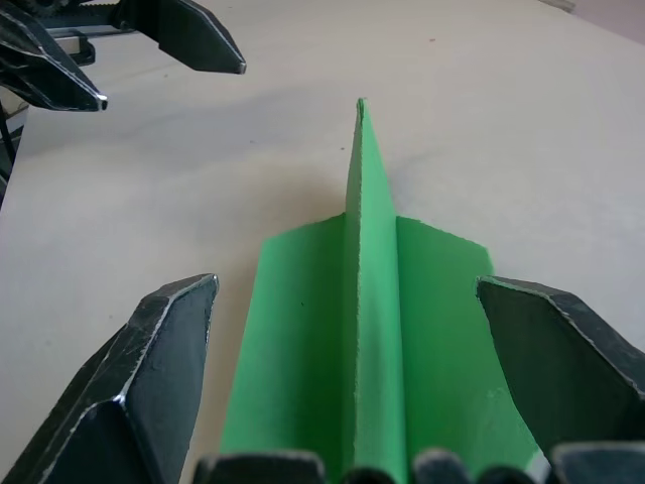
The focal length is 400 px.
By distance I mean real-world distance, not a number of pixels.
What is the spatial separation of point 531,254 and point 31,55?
0.186 metres

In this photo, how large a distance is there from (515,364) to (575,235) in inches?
4.06

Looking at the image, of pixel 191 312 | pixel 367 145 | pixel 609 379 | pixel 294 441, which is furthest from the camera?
pixel 367 145

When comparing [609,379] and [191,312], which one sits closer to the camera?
[609,379]

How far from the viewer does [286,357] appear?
133 mm

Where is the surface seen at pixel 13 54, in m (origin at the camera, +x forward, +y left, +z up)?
(0.116, 0.093, 0.055)

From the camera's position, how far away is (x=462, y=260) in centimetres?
14.5

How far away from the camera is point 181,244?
0.597ft

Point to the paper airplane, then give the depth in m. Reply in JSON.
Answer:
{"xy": [372, 304], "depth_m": 0.118}

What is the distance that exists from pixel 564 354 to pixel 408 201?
124 mm

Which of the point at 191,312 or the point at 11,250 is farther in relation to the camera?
the point at 11,250

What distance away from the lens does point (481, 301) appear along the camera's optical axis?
0.101 m

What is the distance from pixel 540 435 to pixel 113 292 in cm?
16.1

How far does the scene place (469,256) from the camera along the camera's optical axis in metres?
0.146

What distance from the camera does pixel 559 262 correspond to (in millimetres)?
154

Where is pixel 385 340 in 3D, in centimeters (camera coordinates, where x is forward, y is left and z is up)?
(12.1, -1.9, -3.1)

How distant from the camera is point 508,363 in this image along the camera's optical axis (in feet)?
0.284

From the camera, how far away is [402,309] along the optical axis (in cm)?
14.4
